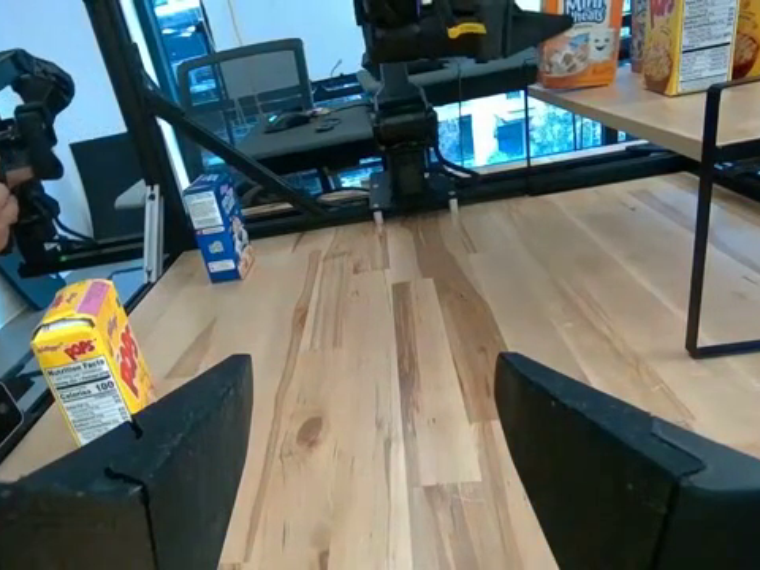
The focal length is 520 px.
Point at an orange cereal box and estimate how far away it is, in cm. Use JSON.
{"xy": [580, 53], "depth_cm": 54.1}
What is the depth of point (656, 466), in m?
0.061
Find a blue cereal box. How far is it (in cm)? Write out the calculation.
Position in the image: (214, 214)
Endpoints: (202, 175), (237, 278)
Size in the image = √((237 − 202)² + (278 − 175)²) = 109 px
Real size ≈ 13.2 cm
Depth = focal length × real size / size in the image = 520 × 13.2 / 109 = 63.0 cm
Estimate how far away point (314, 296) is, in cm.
56.3
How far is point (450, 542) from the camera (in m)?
0.268
